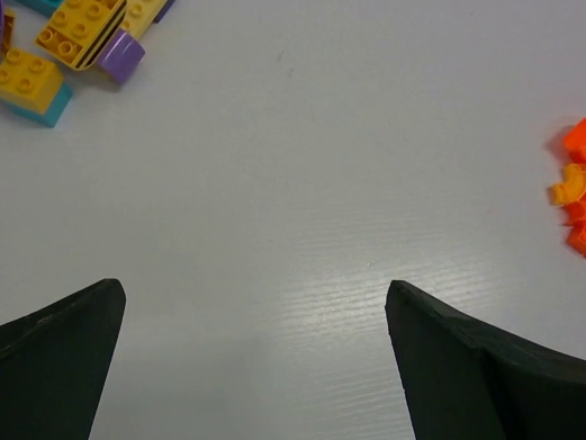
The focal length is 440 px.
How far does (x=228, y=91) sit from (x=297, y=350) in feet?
0.662

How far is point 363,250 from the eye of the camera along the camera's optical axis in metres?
0.323

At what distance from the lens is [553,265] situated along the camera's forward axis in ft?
1.121

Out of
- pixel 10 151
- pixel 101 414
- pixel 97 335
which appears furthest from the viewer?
pixel 10 151

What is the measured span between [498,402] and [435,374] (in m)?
0.029

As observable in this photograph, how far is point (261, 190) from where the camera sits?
32.5cm

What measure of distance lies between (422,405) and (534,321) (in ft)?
0.837

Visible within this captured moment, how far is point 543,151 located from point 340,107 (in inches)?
6.77

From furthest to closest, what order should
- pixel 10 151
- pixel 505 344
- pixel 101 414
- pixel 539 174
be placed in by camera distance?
pixel 539 174 → pixel 10 151 → pixel 101 414 → pixel 505 344

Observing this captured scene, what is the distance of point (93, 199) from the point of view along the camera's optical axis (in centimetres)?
30.4

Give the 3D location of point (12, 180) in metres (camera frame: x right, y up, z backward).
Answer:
(-0.198, 0.028, -0.299)

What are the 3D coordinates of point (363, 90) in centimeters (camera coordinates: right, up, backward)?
(5.7, 10.4, -36.3)

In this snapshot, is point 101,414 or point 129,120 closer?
point 101,414

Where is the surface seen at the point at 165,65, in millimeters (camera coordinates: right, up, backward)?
(-100, 120, -343)

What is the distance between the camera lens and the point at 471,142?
1.192ft

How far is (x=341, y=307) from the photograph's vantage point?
0.308 meters

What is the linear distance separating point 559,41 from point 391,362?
1.068 ft

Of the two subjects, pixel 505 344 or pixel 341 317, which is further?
pixel 341 317

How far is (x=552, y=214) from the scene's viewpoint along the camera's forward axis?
1.164 ft

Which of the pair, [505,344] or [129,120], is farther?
[129,120]

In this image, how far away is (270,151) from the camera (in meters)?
0.335

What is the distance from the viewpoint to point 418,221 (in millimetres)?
336

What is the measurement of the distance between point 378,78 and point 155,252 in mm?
226
